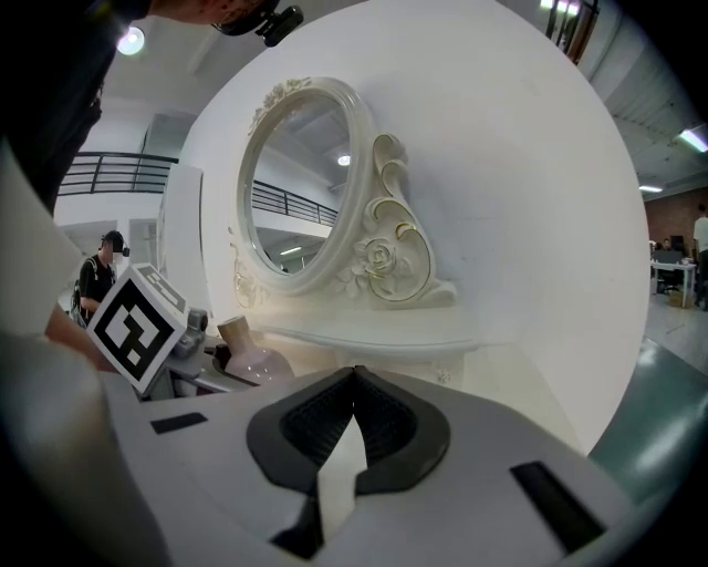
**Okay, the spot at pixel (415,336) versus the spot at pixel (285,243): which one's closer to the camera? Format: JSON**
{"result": "spot at pixel (415,336)"}

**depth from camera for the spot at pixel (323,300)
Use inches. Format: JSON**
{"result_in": 15}

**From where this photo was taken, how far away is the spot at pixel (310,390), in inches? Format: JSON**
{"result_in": 3}

